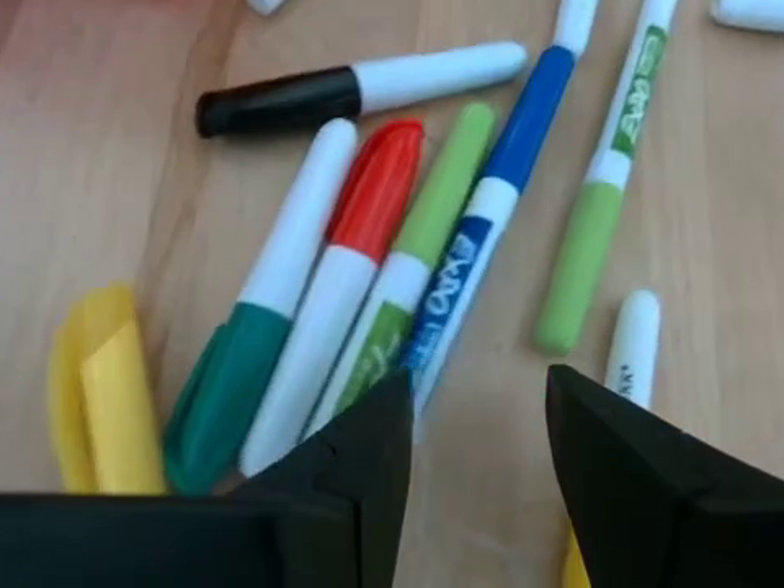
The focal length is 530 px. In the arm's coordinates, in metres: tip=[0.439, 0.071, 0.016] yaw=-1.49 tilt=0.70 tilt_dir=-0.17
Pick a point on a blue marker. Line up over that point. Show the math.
Blue marker: at (430, 360)
Spot straight below the gripper: (451, 396)
Error right in the image ≈ -0.006 m
Error up in the image ≈ 0.008 m
Image right, in the arm's axes = (cos(yaw), sin(yaw)) = (cos(-1.49), sin(-1.49)) = (0.081, -0.997)
Image up, in the arm's axes = (-sin(yaw), cos(yaw)) = (0.997, 0.081)
Move = error right × image right + error up × image up = -0.006 × (0.081, -0.997) + 0.008 × (0.997, 0.081) = (0.007, 0.007) m
New position = tip + move = (0.439, 0.071) + (0.007, 0.007) = (0.446, 0.078) m
Distance to move = √(0.007² + 0.007²) = 0.010 m
Already lined up (within 0.02 m)? 0.010 < 0.02, so yes
